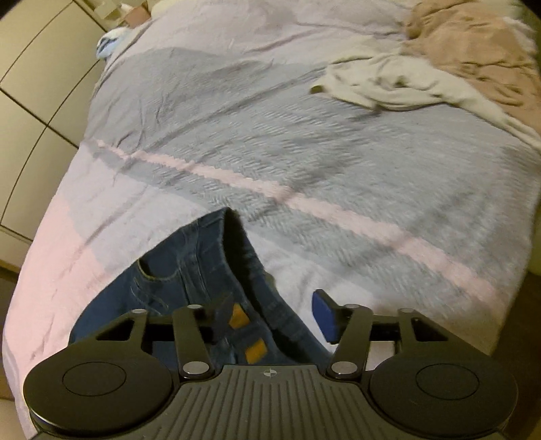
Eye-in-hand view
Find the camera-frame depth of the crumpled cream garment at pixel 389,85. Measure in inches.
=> Roughly 11.5 inches.
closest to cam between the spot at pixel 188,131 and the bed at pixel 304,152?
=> The bed at pixel 304,152.
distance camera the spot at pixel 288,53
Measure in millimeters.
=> Roughly 428 millimeters.
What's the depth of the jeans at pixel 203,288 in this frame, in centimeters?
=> Roughly 30.1 centimeters.
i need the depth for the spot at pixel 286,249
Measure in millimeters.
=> Roughly 302 millimeters.
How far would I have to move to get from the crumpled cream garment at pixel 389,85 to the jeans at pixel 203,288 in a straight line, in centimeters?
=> Roughly 38.3 centimeters.
